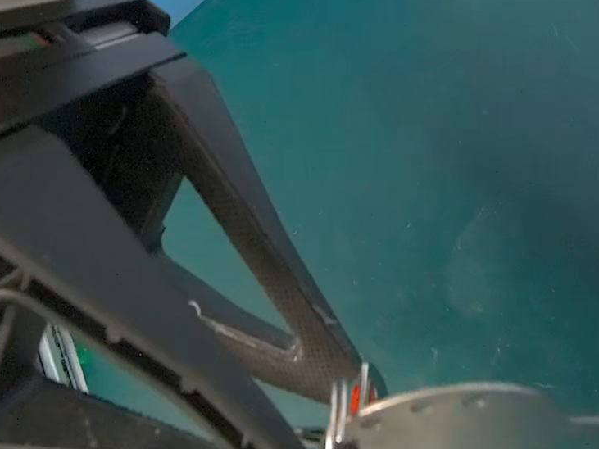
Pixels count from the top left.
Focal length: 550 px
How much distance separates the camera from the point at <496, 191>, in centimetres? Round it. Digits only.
39
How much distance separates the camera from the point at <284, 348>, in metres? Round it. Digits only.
0.14
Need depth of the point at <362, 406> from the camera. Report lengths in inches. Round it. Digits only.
5
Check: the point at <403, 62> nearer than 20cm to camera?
no
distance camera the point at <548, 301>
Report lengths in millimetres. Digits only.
344
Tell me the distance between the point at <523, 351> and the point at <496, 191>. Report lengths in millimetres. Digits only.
109
